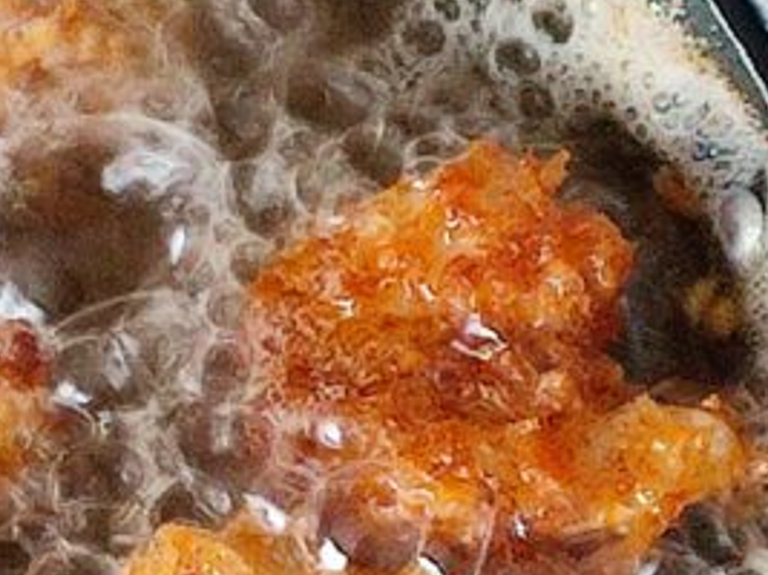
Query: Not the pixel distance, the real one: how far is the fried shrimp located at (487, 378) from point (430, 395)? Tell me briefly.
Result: approx 0.3 in
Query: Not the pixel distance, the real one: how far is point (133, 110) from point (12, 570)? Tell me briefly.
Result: approx 2.5 in
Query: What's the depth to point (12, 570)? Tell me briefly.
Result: Close to 20.3 in.
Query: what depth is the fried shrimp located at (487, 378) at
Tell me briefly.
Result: Around 20.2 in.
